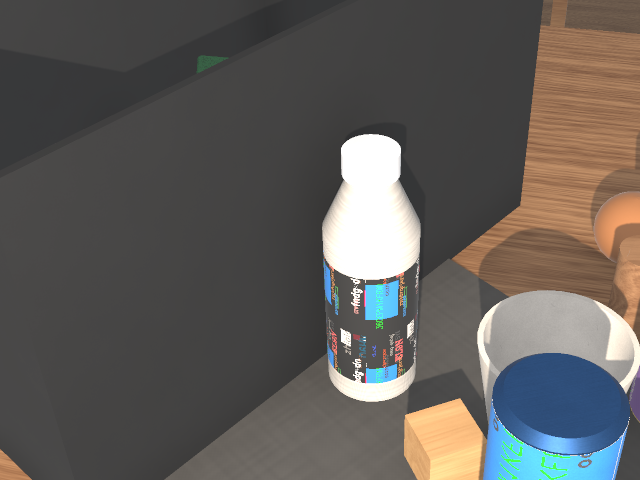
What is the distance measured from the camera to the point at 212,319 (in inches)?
19.37

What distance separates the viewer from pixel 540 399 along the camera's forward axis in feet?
1.23

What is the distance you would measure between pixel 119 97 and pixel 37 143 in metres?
0.07

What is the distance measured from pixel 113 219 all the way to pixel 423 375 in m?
0.23

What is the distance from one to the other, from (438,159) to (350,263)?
0.13m

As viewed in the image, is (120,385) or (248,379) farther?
(248,379)

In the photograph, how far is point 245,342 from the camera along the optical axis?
52.2 cm

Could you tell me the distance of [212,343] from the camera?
50.0 centimetres

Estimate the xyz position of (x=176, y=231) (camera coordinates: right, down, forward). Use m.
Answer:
(-0.066, -0.004, 0.445)

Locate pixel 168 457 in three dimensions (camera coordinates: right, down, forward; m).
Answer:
(-0.080, 0.115, 0.513)

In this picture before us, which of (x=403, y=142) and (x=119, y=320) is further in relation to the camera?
(x=403, y=142)

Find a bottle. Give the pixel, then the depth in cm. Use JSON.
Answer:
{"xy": [371, 273], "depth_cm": 49.7}

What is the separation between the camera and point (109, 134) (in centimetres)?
39.2

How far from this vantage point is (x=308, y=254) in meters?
0.53

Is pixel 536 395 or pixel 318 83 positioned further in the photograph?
pixel 318 83

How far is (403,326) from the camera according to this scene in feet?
1.73

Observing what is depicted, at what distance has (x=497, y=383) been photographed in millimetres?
387

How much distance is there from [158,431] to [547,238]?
314 mm
